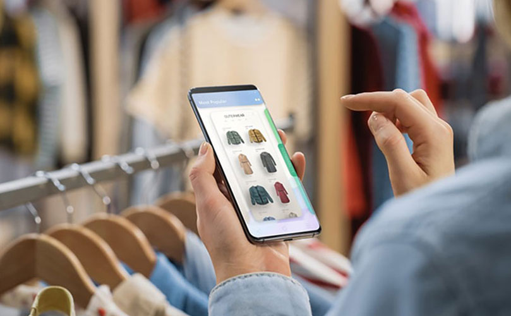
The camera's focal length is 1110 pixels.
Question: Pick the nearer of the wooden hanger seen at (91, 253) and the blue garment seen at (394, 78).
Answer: the wooden hanger

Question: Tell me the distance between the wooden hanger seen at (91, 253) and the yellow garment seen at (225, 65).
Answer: 148 cm

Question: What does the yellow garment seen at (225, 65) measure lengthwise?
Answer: 58 cm

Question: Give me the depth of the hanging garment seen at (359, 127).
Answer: 357 cm

